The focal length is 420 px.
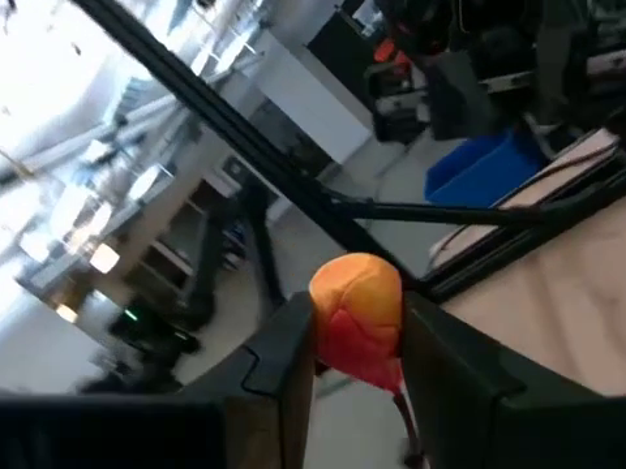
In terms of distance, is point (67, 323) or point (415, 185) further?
point (67, 323)

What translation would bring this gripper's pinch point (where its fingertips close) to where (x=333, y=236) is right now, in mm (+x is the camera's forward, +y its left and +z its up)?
(530, -20, 16)

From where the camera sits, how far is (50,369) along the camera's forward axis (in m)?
4.700

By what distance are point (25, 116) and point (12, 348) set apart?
2.568 meters

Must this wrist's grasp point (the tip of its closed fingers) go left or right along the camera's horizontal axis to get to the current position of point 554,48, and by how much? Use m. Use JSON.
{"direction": "right", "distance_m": 0.148}

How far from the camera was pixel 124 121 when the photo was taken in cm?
529.1

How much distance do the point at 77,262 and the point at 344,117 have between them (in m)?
3.839

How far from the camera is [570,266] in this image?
1.650 ft

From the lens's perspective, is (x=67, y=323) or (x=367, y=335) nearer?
(x=367, y=335)

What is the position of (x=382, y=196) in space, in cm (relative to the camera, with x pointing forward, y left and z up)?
(446.8, -73.8, 40.5)

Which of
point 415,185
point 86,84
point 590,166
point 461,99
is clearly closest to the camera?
point 461,99

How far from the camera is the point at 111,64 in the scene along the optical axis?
14.980 feet

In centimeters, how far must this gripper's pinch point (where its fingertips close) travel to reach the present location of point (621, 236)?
49.9

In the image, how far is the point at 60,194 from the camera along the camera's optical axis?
5139 mm

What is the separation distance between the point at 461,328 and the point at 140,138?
5.883m

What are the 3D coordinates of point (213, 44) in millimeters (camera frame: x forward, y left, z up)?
(5169, 1221, 2325)

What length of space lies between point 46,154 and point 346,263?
17.628ft

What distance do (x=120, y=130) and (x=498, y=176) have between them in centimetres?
473.5

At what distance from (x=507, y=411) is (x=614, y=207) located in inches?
22.70

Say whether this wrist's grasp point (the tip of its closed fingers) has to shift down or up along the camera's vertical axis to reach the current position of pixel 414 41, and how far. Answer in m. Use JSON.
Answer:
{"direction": "up", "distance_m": 0.187}

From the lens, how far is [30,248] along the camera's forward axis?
5113 millimetres

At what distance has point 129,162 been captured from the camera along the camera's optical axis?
5.387m

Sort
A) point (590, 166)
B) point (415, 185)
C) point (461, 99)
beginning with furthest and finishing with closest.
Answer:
point (415, 185), point (590, 166), point (461, 99)

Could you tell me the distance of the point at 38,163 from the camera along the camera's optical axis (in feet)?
14.741

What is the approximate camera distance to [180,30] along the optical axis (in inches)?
194.44

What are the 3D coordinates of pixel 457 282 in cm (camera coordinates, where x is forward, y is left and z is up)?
(64.4, -22.1, -7.3)

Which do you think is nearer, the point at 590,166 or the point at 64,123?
the point at 590,166
